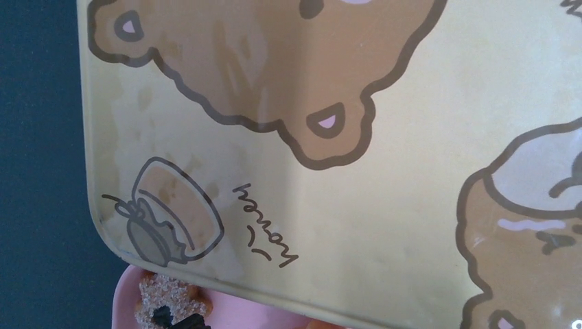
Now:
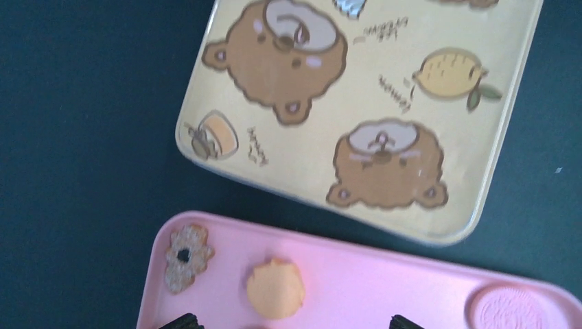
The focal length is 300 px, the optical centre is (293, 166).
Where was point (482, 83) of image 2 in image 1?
out of view
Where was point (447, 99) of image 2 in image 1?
out of view
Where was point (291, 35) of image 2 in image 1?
out of view
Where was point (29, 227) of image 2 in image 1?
out of view
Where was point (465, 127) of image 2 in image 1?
out of view
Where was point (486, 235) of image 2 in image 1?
out of view
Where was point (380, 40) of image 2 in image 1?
out of view
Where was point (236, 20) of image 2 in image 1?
out of view
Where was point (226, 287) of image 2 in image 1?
out of view
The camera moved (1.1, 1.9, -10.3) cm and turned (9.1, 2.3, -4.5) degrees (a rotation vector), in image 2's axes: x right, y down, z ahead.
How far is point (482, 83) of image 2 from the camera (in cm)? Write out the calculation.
Match in image 1: out of view, so can't triangulate
Depth ~ 15.6 cm
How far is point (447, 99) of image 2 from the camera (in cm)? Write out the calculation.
Match in image 1: out of view, so can't triangulate
Depth ~ 15.9 cm
